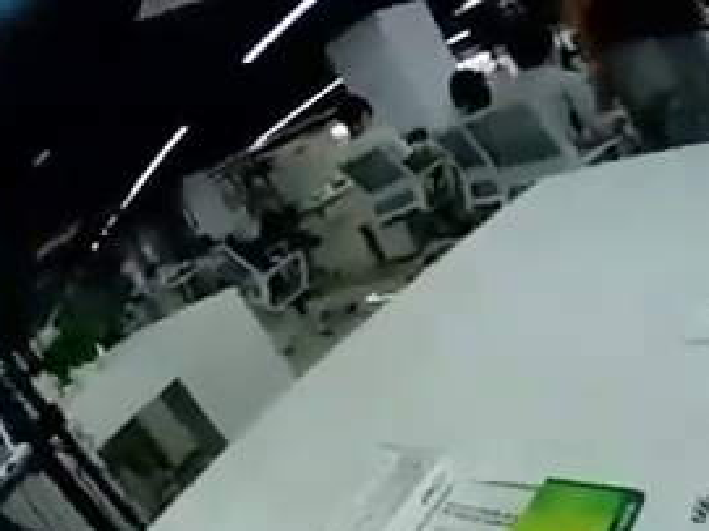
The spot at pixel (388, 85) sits four thousand seven hundred fifty-five millimetres from the camera.
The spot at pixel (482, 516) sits one hundred ninety-nine millimetres from the camera.
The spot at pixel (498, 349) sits four hundred seventy millimetres from the camera.
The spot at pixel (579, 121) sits two thousand two hundred nine millimetres from the camera.
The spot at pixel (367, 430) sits four hundred fifty-nine millimetres from the camera.
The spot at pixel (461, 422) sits three hundred ninety millimetres from the camera.
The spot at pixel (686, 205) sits five hundred sixty-three millimetres from the camera.
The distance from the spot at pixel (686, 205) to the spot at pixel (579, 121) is one thousand eight hundred twenty-seven millimetres.
